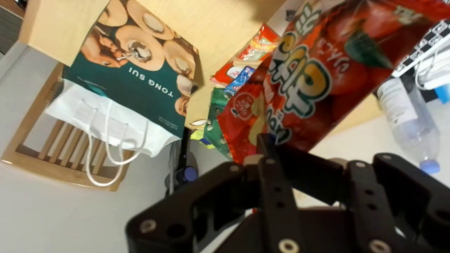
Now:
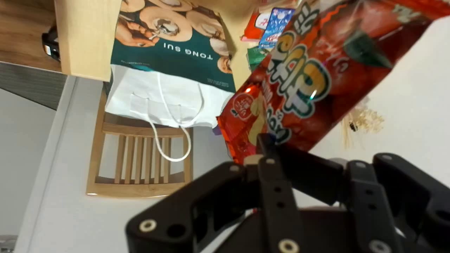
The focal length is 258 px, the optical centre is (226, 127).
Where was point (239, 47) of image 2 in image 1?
[206, 84]
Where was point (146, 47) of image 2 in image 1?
[109, 68]
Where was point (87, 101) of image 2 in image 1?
[41, 62]
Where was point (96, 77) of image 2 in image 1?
[54, 57]
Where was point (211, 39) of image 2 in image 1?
[179, 76]
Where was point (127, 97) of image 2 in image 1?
[74, 103]
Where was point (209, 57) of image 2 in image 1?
[170, 93]
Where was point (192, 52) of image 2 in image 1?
[155, 84]
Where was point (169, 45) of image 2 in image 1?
[135, 71]
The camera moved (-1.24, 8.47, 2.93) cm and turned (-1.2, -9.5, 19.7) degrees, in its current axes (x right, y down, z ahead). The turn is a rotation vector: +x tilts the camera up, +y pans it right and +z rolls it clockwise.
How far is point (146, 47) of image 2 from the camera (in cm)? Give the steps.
Same point in image 1: (109, 68)
Lens distortion: small
With the camera's turn undone = (109, 68) rotated by (1.2, 9.5, -19.7) degrees = (144, 100)
Disparity in y = 100 - 47 = 53 px
Pixels from centre = 100 - 127 = -27 px
Depth = (focal length * move down - pixels from centre * move ahead) / disparity = (258 * 8.47 - (-27) * 2.93) / 53 = (2185.26 - (-79.11)) / 53 = 2264.37 / 53 = 42.7 cm
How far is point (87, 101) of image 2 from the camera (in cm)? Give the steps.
Same point in image 1: (41, 62)
Lens distortion: small
With the camera's turn undone = (41, 62) rotated by (1.2, 9.5, -19.7) degrees = (88, 116)
Disparity in y = 116 - 101 = 15 px
Pixels from centre = 116 - 127 = -11 px
Depth = (focal length * move down - pixels from centre * move ahead) / disparity = (258 * 8.47 - (-11) * 2.93) / 15 = (2185.26 - (-32.23)) / 15 = 2217.49 / 15 = 147.8 cm
